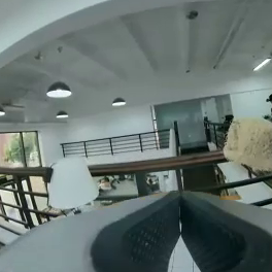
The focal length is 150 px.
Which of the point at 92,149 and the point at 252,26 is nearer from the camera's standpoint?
the point at 252,26

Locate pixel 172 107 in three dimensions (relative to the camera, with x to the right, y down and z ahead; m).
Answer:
(1.464, -1.153, 6.139)

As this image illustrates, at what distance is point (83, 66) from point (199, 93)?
438.2 centimetres

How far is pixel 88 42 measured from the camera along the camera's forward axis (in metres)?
3.616

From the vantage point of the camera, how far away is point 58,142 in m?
7.262

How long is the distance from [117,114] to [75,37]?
3752mm

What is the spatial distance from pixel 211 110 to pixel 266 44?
324.4 cm

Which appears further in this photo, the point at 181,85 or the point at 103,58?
the point at 181,85

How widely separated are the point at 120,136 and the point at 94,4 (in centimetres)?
589.0

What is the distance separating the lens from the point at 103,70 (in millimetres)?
5118

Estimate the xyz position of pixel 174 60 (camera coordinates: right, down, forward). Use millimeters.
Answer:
(1228, -2578, 4770)

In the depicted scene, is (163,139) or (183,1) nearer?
(183,1)

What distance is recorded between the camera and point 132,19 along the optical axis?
9.415 ft

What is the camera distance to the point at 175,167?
0.918 m

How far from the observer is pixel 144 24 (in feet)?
9.950

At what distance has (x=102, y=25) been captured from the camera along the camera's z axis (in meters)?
3.011

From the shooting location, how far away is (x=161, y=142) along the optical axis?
6363mm
